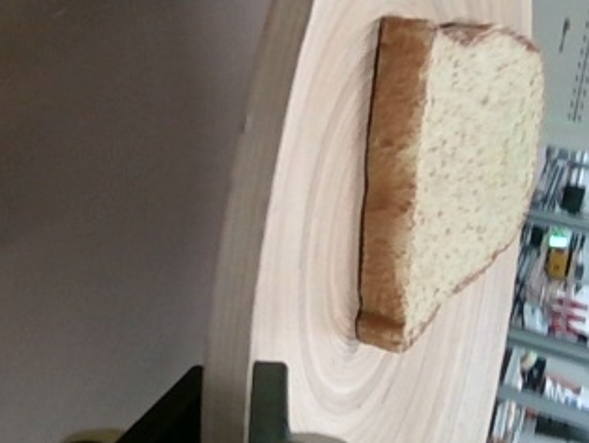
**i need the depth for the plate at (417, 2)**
0.226 m

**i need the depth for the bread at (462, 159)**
0.241 m

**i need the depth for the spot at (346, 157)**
0.208 m

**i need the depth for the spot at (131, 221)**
0.306 m

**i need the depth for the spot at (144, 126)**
0.298 m

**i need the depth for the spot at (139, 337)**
0.333 m

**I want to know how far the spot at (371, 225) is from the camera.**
0.223 m

